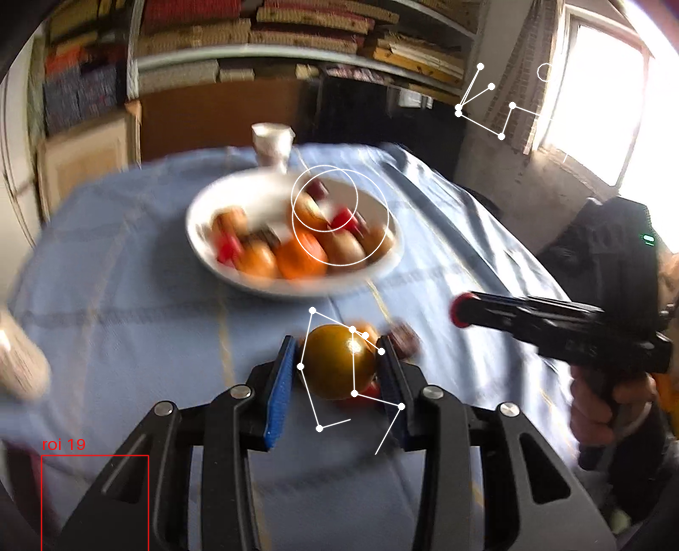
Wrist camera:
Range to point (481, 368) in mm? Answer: ~230 mm.
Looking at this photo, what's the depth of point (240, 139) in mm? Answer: ~1075 mm.
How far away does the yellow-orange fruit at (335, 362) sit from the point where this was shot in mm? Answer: ~110 mm.
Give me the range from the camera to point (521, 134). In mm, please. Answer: ~983 mm.
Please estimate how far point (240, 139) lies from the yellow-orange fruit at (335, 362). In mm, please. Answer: ~1285 mm.
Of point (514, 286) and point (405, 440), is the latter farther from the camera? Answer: No.
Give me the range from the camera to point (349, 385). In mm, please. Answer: ~111 mm.
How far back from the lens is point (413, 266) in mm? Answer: ~326 mm.
